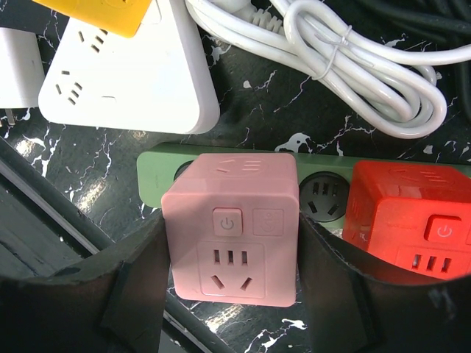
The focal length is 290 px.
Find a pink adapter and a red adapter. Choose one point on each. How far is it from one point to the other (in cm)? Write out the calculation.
Pink adapter: at (231, 207), depth ≈ 11.8 cm
Red adapter: at (408, 216), depth ≈ 12.8 cm
Offset across the image ≈ 7.9 cm
Depth offset = 12.8 - 11.8 = 1.0 cm
Distance = √(offset across the image² + depth offset²) = √(7.9² + 1.0²) = 8.0 cm
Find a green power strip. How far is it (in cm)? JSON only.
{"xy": [159, 163], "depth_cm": 21.2}
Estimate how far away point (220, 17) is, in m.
0.16
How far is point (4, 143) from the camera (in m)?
0.27
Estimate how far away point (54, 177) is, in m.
0.27
